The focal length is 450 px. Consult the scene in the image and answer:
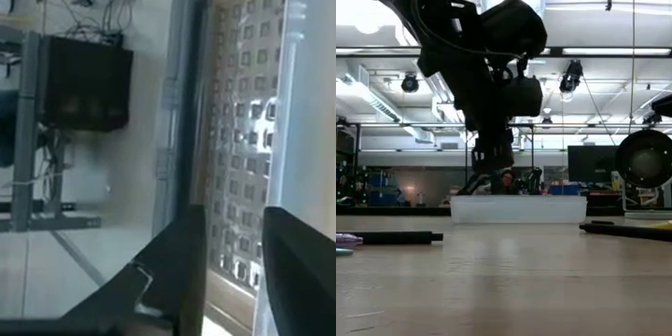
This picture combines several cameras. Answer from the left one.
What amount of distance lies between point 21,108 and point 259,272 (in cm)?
223.1

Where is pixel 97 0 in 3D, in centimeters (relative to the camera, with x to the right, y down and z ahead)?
(-44.4, -106.1, 281.8)

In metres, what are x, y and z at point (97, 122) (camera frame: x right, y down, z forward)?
(-0.366, -0.241, 2.371)

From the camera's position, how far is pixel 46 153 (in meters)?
2.891

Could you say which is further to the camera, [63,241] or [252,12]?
[63,241]

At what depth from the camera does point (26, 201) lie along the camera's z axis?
101.38 inches

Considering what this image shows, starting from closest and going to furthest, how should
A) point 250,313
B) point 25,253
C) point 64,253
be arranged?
point 250,313, point 64,253, point 25,253

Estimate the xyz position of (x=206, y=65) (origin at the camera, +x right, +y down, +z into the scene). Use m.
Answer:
(0.028, -0.075, 0.323)

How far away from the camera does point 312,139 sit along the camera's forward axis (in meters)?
0.210

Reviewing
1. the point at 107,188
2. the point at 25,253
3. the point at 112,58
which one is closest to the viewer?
the point at 112,58

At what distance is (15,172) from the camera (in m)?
2.472

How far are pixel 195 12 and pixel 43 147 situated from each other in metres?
2.668

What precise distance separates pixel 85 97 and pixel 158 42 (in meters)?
0.477

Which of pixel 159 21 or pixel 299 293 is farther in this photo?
pixel 159 21

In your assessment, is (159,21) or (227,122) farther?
(159,21)

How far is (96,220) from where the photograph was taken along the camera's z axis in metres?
2.841

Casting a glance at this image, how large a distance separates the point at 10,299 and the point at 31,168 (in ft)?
7.935

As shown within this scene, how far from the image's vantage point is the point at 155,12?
7.281ft

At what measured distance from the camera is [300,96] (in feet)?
0.675

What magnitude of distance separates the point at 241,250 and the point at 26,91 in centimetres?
219.9

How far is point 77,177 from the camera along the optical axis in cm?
311.2

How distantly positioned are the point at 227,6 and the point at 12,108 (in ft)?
7.660

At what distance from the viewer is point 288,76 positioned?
0.673 feet
